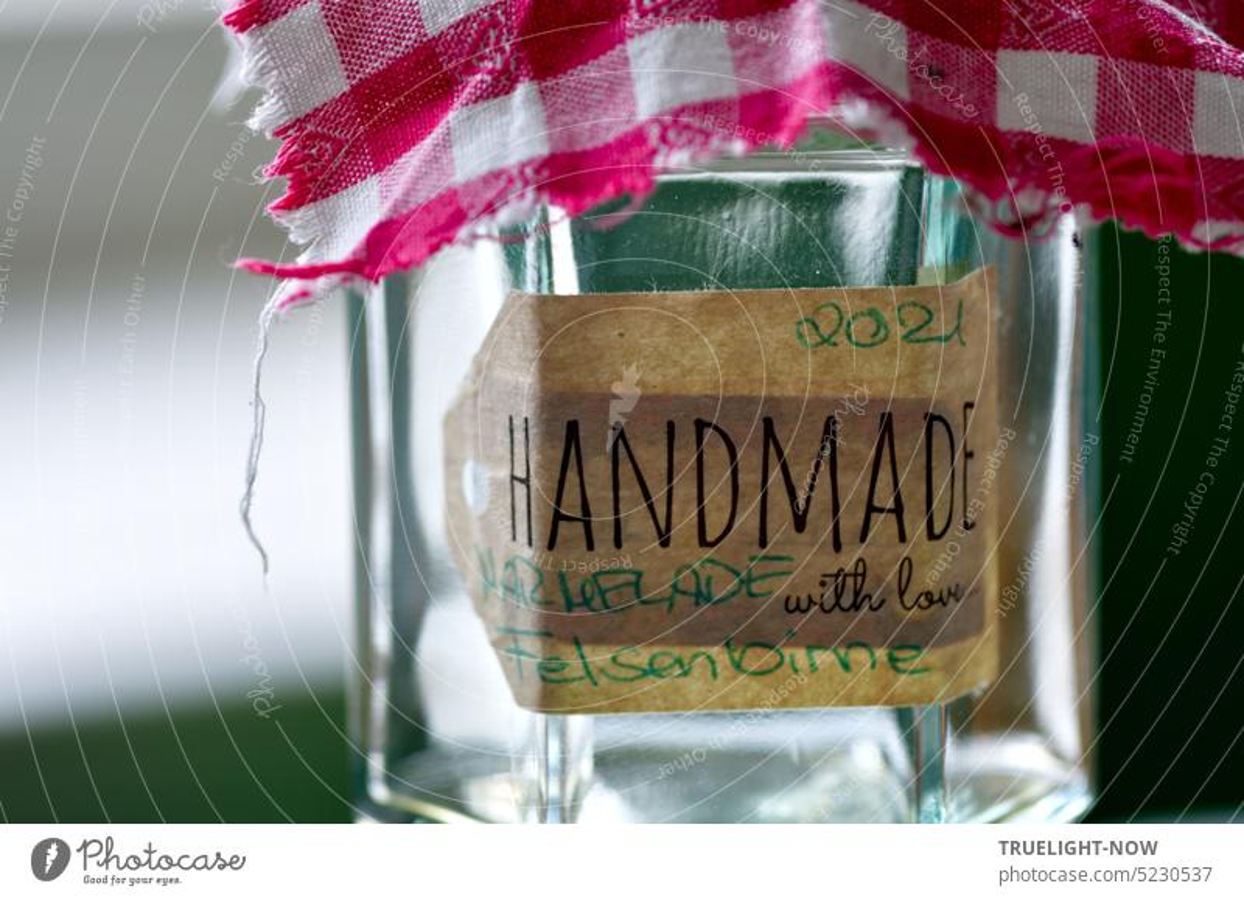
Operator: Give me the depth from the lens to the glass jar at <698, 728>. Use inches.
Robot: About 8.5 in
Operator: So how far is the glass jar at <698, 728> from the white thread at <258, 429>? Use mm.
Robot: About 51 mm
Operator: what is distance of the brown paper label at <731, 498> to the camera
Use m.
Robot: About 0.205 m
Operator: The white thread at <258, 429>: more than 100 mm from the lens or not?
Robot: Yes
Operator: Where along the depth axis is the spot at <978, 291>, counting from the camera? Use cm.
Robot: About 21.1 cm
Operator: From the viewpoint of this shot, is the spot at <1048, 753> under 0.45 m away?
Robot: Yes
